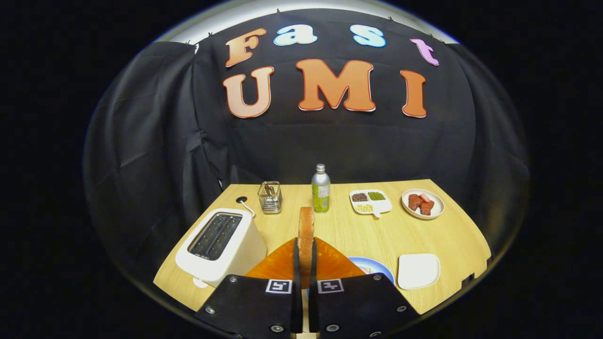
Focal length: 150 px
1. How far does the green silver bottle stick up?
19.1 centimetres
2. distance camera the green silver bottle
49.3 centimetres
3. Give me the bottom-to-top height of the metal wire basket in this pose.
13.0 centimetres
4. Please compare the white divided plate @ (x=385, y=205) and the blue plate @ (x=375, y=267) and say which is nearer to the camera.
the blue plate
